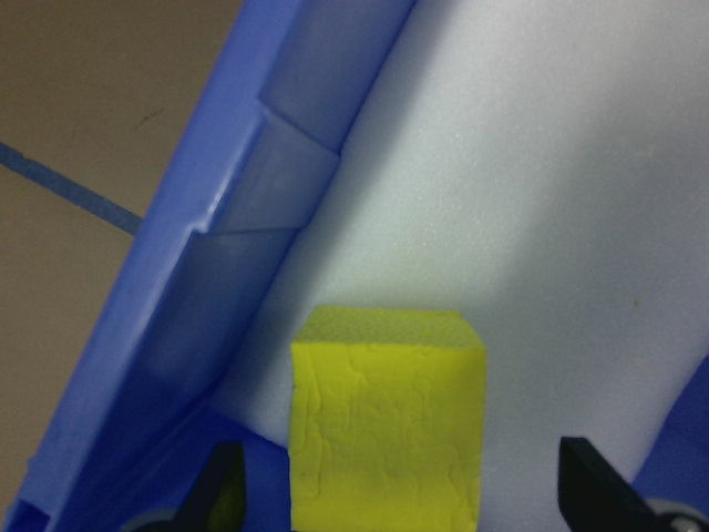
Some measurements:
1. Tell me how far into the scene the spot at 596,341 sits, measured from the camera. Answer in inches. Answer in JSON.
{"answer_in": 8.2}
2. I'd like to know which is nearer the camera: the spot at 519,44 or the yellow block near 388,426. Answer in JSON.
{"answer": "yellow block near 388,426"}
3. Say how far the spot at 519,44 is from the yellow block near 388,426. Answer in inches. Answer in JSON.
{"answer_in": 6.0}
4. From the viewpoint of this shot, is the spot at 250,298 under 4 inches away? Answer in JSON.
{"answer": false}
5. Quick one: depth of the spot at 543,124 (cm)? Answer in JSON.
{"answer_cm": 20.2}
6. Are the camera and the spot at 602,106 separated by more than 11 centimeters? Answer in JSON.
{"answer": true}
